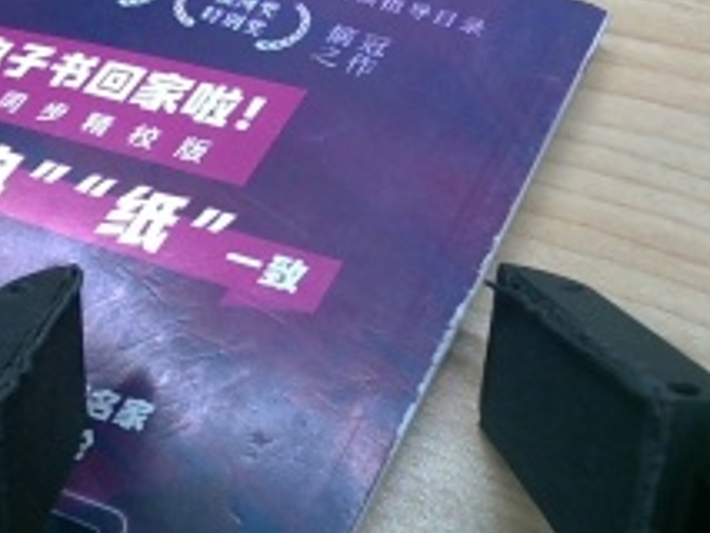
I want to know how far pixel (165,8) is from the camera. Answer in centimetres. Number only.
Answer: 14.3
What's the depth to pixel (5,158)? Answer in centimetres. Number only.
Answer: 12.3
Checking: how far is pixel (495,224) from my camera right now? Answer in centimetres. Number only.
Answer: 11.8
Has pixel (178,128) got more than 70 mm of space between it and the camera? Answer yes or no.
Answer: Yes
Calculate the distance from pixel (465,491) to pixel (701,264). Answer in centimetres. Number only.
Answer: 5.3
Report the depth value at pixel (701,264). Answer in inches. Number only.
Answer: 4.9
